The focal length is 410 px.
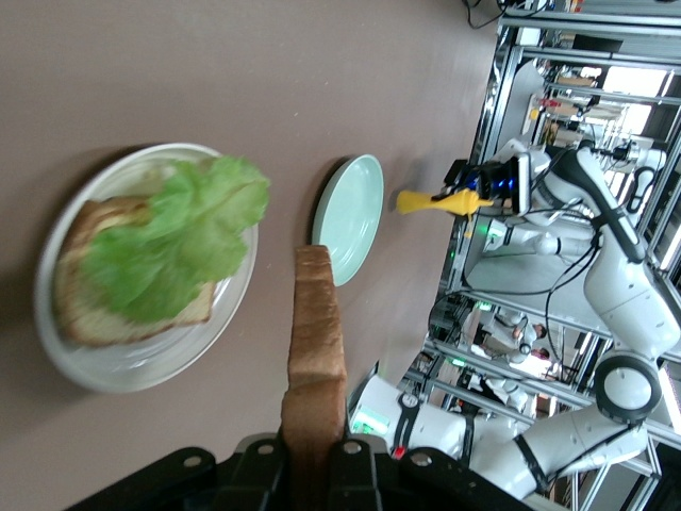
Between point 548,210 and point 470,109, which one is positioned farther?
point 470,109

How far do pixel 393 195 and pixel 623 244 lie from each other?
18.01 inches

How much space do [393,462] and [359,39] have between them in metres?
0.551

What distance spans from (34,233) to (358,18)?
451 millimetres

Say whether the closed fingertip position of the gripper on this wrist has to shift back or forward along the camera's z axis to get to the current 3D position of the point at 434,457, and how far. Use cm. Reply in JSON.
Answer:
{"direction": "back", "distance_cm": 5.4}

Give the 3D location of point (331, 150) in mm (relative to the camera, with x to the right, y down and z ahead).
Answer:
(-17, -148, 559)

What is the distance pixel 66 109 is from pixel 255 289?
0.279 m

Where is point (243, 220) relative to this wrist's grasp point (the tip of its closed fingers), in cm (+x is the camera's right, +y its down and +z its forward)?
(-6.6, -9.2, 14.8)

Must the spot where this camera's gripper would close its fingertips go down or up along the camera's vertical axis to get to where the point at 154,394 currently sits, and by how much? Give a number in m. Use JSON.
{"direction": "down", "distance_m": 0.065}

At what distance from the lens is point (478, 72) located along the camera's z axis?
1.251 meters

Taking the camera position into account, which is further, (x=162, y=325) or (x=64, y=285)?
(x=162, y=325)

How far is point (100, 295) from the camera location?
282 millimetres

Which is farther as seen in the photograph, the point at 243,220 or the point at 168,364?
the point at 168,364

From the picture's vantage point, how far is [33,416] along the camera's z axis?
0.286m

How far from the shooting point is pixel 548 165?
2.949ft

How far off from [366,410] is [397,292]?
314 mm

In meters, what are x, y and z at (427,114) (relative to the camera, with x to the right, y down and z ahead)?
(0.182, -0.318, 0.900)

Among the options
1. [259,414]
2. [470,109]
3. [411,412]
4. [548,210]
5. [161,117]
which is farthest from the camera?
[470,109]

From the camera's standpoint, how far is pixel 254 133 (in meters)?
0.410

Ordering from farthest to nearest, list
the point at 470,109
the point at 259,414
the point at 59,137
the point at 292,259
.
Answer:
the point at 470,109
the point at 259,414
the point at 292,259
the point at 59,137

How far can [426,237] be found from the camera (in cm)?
124.1

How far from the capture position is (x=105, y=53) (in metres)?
0.261

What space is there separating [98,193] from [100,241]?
3.2 cm

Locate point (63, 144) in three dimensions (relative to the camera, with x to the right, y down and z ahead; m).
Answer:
(-0.174, -0.072, 0.254)

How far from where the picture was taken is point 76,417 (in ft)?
1.041

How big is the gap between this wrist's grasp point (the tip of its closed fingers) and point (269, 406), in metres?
0.482

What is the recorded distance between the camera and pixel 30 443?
29.0cm
